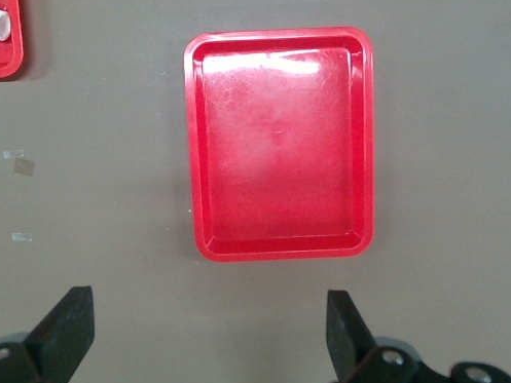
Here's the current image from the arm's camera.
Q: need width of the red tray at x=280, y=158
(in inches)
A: 10.5 inches.
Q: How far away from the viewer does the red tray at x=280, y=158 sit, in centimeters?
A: 60.1 centimeters.
